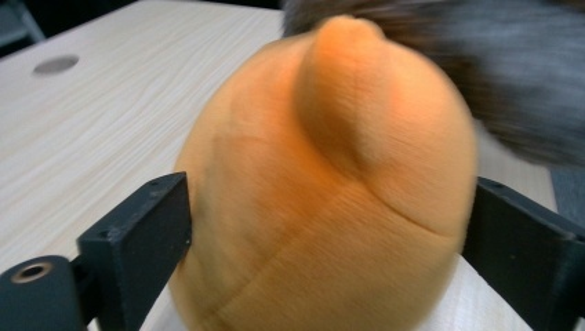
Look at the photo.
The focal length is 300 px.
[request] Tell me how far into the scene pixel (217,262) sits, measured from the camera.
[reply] About 8.7 centimetres
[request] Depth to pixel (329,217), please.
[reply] About 7.4 centimetres
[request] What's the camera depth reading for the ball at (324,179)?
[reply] About 7.4 centimetres
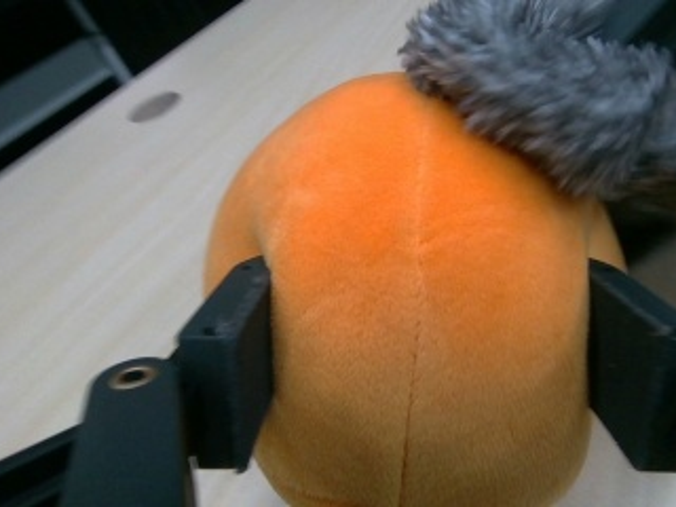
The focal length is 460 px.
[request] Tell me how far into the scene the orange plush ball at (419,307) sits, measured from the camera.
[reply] About 7.4 centimetres
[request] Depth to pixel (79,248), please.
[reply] About 31.9 centimetres
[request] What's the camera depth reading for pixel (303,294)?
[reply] About 8.1 centimetres
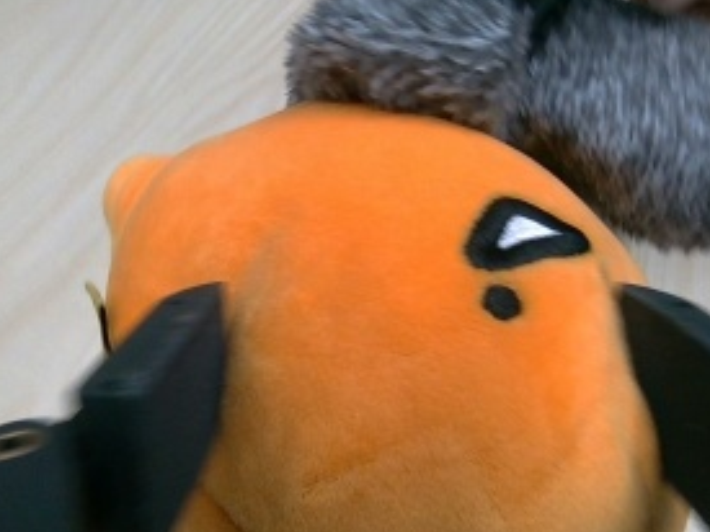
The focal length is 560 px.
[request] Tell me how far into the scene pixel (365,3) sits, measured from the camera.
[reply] About 12.4 centimetres
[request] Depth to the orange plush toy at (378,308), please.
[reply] About 8.4 centimetres
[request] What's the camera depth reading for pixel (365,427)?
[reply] About 7.8 centimetres
